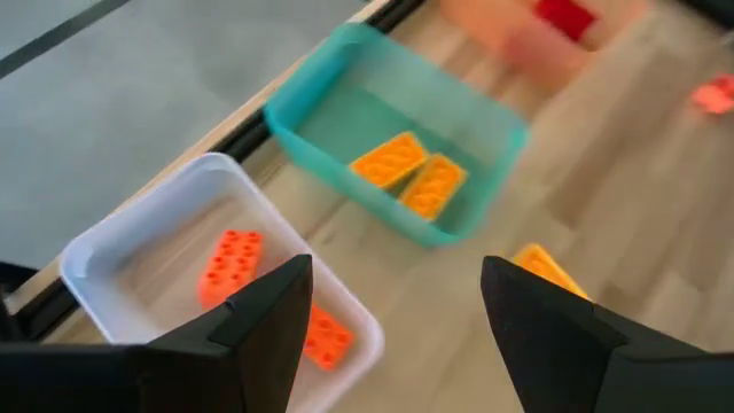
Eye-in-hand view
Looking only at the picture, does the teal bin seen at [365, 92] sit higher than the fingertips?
yep

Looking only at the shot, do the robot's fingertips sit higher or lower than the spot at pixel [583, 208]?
lower

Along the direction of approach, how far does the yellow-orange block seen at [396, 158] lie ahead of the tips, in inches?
about 8.9 in

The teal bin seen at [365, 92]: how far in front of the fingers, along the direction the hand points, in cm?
about 29.8 cm

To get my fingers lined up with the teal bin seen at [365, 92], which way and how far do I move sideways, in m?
left: 0.015 m

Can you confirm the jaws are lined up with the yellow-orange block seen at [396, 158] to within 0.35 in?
nope

